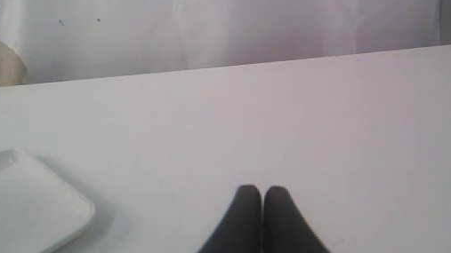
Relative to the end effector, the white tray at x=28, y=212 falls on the left.
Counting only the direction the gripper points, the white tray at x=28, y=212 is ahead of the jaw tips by 29.2 cm.
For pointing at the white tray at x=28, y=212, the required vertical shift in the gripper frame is down.
